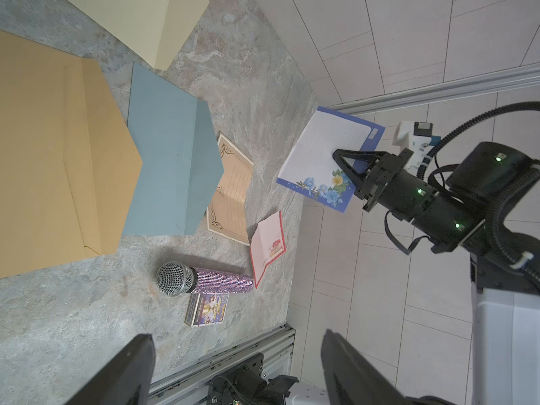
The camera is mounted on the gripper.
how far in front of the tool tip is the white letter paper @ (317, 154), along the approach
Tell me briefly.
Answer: Estimated 31.7 cm.
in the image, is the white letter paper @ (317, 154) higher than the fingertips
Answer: Yes.
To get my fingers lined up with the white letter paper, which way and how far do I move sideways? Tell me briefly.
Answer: Just about 13.2 cm to the right.
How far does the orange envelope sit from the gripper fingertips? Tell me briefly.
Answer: 27.5 cm from the fingertips.
